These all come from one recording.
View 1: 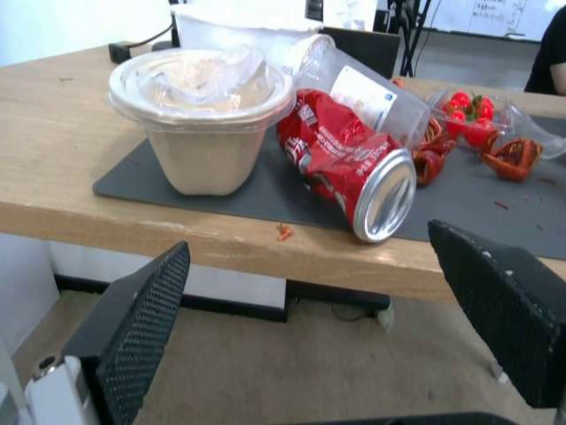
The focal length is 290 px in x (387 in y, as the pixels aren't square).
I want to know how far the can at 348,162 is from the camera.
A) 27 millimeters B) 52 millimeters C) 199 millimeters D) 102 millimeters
C) 199 millimeters
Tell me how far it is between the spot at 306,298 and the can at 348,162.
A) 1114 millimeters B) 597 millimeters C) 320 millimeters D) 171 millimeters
A) 1114 millimeters
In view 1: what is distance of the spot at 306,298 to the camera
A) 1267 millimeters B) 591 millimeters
A) 1267 millimeters
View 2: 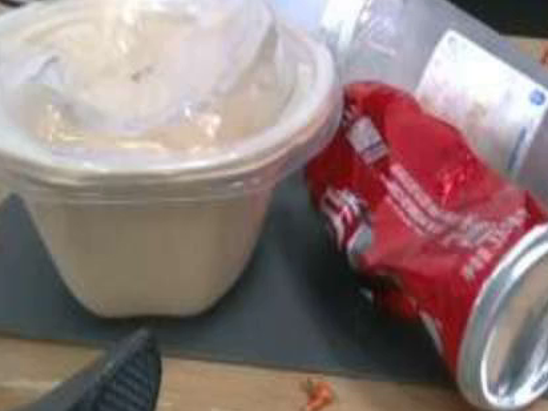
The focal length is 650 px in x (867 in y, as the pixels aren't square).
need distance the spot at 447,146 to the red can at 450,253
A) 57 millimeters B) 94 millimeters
A) 57 millimeters
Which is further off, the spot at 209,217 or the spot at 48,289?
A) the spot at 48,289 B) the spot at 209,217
A) the spot at 48,289
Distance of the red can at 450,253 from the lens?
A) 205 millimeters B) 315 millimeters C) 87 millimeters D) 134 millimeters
A) 205 millimeters
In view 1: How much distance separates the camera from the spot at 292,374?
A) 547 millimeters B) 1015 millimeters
B) 1015 millimeters
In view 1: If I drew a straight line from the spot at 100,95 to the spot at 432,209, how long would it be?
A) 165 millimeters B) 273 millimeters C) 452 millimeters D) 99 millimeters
C) 452 millimeters
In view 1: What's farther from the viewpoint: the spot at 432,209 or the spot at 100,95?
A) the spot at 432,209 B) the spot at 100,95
B) the spot at 100,95
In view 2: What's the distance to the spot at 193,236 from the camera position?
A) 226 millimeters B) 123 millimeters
A) 226 millimeters
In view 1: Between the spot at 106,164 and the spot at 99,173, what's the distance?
15 millimeters
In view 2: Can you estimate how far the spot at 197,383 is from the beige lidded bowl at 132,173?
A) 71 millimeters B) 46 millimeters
A) 71 millimeters
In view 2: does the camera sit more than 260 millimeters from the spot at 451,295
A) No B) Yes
A) No
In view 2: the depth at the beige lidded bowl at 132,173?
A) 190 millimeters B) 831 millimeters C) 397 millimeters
A) 190 millimeters
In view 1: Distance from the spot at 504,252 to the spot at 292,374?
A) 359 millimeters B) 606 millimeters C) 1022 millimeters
C) 1022 millimeters
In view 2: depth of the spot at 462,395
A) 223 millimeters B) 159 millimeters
A) 223 millimeters
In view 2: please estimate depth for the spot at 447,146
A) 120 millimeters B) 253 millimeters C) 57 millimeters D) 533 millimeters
B) 253 millimeters
